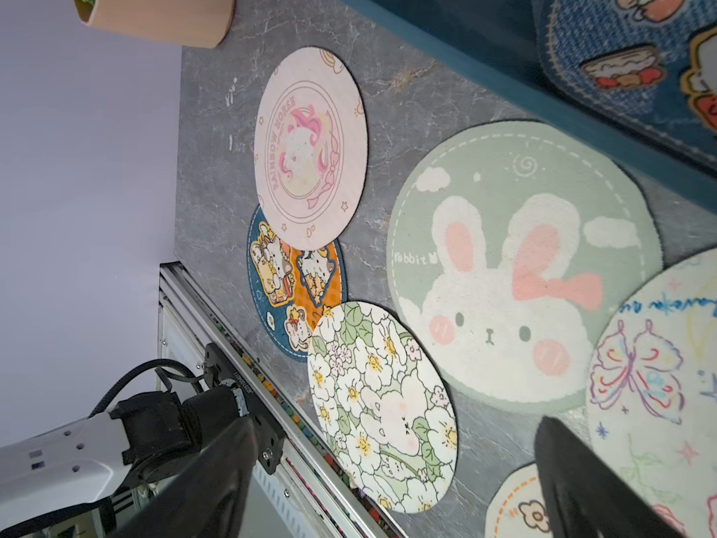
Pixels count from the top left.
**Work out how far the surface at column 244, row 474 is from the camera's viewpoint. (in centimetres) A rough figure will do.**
10 centimetres.

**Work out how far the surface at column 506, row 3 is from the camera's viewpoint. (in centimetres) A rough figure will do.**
18 centimetres.

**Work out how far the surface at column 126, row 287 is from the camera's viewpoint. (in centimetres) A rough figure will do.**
63 centimetres.

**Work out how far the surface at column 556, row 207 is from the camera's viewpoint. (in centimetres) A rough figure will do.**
18 centimetres.

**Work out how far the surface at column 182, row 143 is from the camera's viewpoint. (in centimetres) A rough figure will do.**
51 centimetres.

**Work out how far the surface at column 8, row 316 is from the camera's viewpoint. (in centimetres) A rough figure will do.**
55 centimetres.

